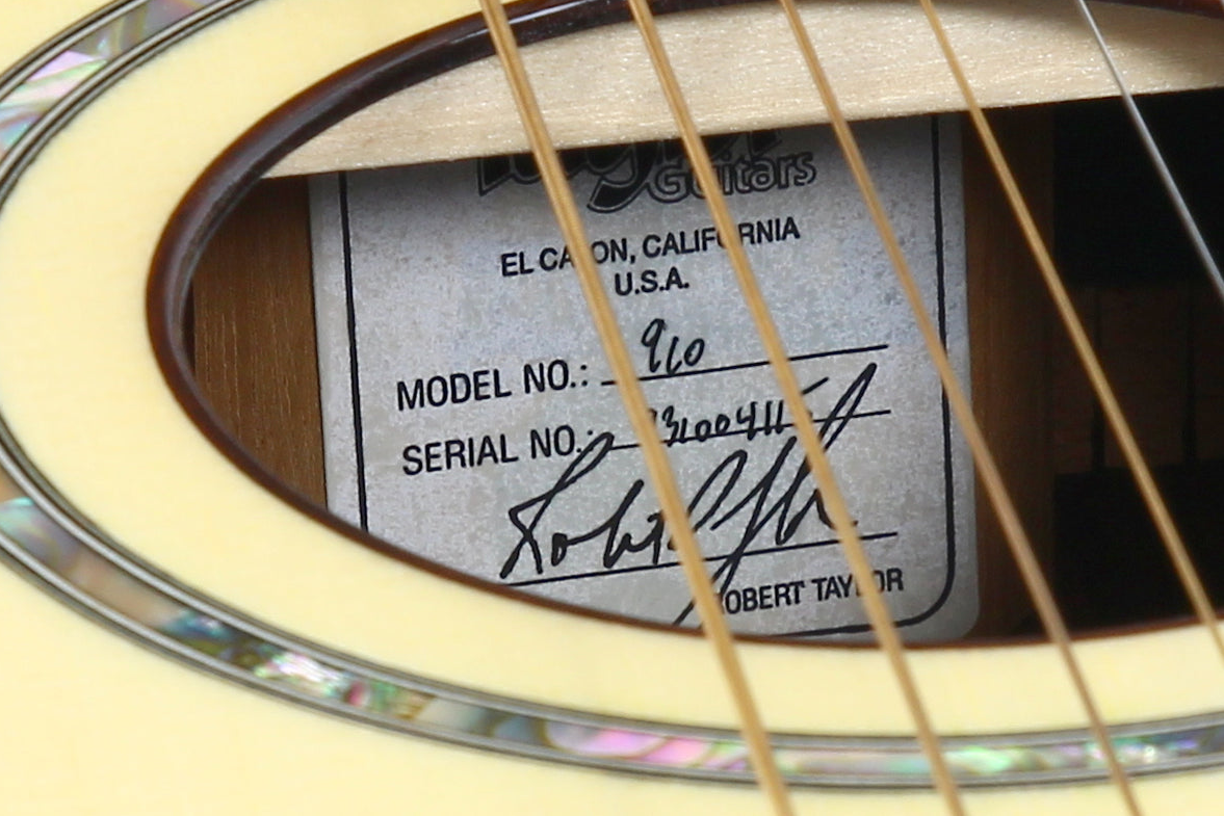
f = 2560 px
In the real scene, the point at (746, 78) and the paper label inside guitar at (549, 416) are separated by 4.4 cm, point to point.
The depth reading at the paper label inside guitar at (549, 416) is 23.7 cm.
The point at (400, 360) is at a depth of 23.3 cm.
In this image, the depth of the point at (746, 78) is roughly 20.8 cm.
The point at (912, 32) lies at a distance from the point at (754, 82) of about 1.4 cm.
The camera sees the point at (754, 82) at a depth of 20.9 cm.
